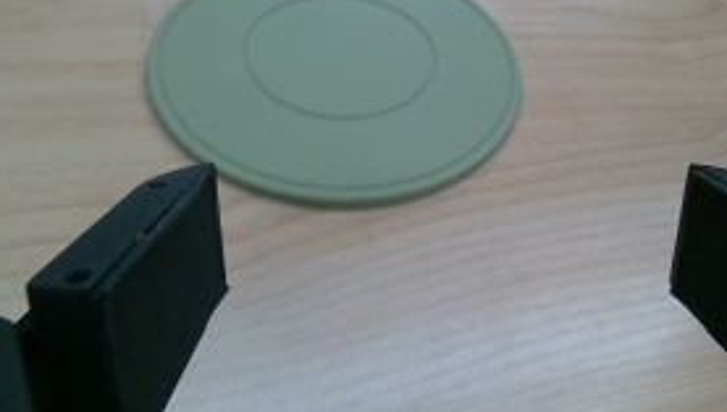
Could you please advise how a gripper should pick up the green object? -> Please approach it low and grip it gently by its rim, as it lies flat on the surface.
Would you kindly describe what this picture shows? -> A flat, round green disc lies on a pale wood-grain surface, with two black gripper fingers visible at the left and right.
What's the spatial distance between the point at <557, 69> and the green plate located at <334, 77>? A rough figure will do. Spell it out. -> ten centimetres
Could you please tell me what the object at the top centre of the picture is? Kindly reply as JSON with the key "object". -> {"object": "flat round disc, like a plate or mat"}
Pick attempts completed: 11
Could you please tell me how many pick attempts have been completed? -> 11 pick attempts
